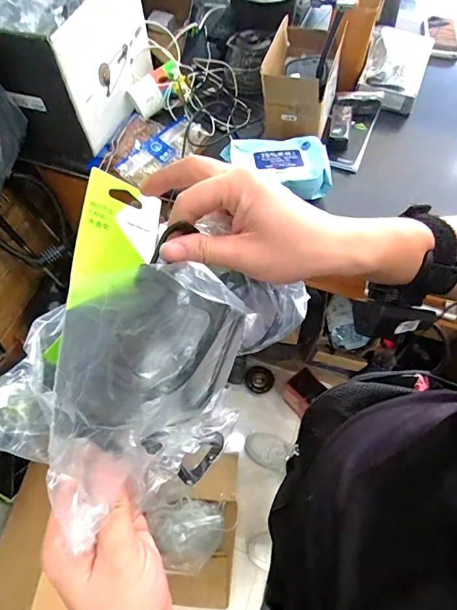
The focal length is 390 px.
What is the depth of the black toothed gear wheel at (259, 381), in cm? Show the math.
Endpoints: (244, 380), (275, 380)
True size: about 11.5 cm
Size in pixels = 275 - 244 = 31 px
Depth = focal length * true size / size in pixels = 390 * 11.5 / 31 = 144.7 cm
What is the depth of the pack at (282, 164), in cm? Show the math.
Endpoints: (231, 139), (331, 187)
True size: about 20.8 cm
Size in pixels = sqrt((331 - 231)^2 + (187 - 139)^2) = 111 px
Depth = focal length * true size / size in pixels = 390 * 20.8 / 111 = 73.1 cm
